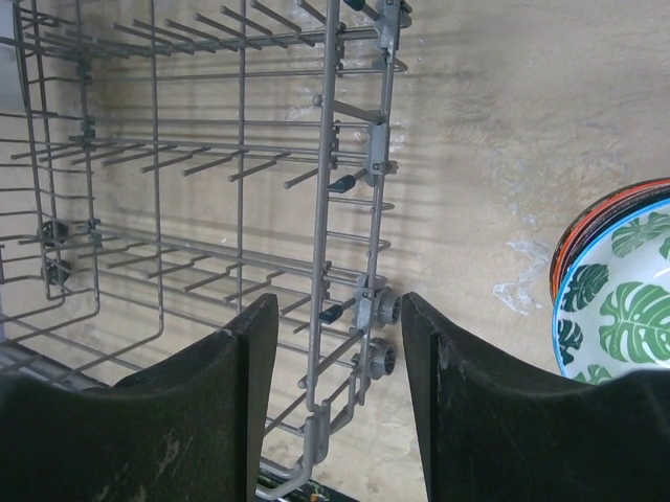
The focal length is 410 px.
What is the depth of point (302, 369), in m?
0.420
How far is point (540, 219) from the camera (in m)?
0.302
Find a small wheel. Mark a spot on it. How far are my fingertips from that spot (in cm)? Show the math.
Where the fingertips would meet: at (338, 300), depth ≈ 15.0 cm
Small wheel: at (57, 274), depth ≈ 55.3 cm
Forward = object depth − fingertip depth = 55.3 − 15.0 = 40.3 cm
Right of the fingertips ≈ -38.7 cm
Down from the fingertips ≈ 0.9 cm
Distance = √(forward² + right² + down²) = √(40.3² + (-38.7)² + 0.9²) = 55.9 cm
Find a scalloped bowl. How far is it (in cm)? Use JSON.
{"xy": [610, 326], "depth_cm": 21.1}
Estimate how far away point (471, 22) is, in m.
0.300
